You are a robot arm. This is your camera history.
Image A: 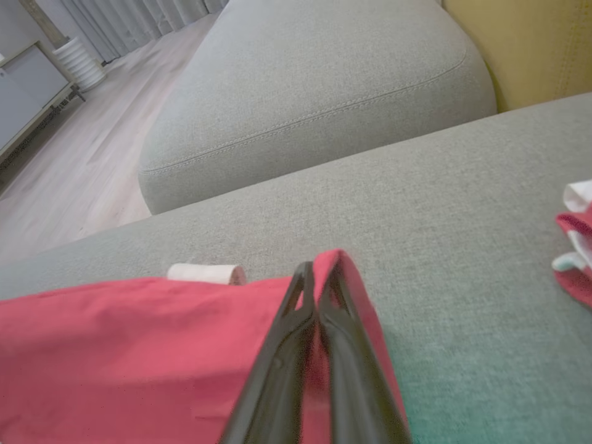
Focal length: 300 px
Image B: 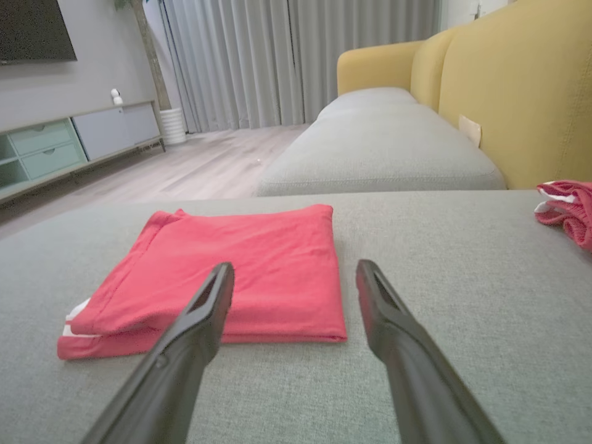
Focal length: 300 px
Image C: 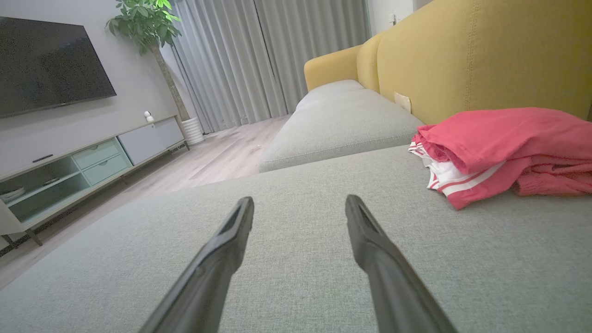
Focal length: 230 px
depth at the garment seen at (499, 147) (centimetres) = 23
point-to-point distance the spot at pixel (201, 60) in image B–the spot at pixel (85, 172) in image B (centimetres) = 203
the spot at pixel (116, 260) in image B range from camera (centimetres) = 35
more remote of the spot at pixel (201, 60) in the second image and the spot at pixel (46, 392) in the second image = spot at pixel (201, 60) in the second image
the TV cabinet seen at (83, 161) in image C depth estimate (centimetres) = 184
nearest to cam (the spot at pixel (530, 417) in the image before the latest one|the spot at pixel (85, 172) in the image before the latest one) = spot at pixel (530, 417) in the image before the latest one
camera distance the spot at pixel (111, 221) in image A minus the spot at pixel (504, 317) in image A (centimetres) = 102
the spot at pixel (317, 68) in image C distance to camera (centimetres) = 275
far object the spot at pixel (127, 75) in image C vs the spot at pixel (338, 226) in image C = spot at pixel (127, 75) in image C
